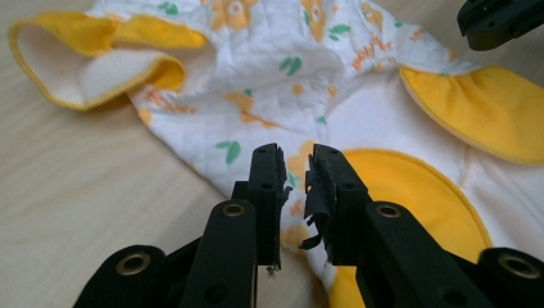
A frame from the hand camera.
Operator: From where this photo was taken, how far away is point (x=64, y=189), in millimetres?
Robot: About 138 millimetres from the camera.
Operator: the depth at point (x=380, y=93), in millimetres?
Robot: The camera is 183 millimetres from point (x=380, y=93).
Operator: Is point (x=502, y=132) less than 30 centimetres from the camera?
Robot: yes
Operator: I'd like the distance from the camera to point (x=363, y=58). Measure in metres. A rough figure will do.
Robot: The depth is 0.18 metres.
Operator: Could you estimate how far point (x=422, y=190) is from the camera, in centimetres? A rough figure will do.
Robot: Depth: 15 centimetres.
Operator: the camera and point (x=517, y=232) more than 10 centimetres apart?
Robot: yes
